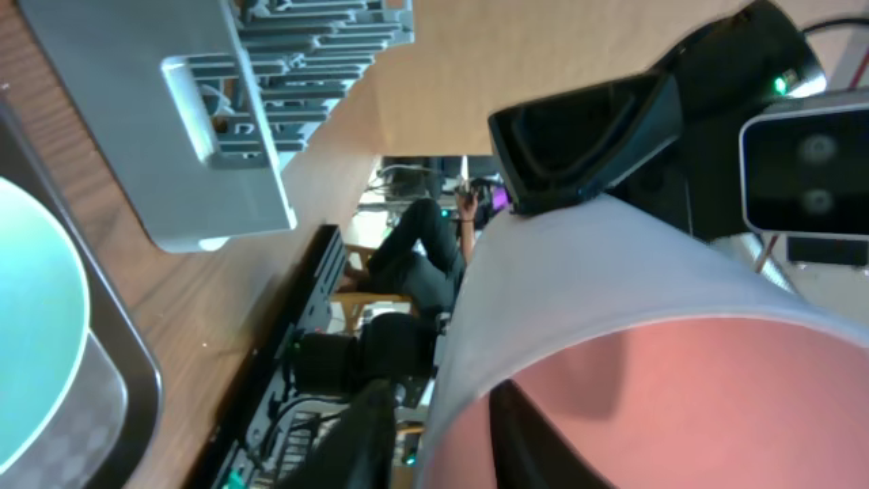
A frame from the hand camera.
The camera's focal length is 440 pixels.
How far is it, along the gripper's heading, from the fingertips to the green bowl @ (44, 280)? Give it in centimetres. Estimated 8.8 centimetres.
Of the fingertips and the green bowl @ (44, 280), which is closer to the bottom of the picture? The fingertips are nearer the bottom of the picture than the green bowl @ (44, 280).
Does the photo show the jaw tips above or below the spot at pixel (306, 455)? In the photo, the jaw tips are above the spot at pixel (306, 455).
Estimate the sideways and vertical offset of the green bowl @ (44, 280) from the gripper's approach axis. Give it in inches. Go 6.5 inches to the left and 0.9 inches down.
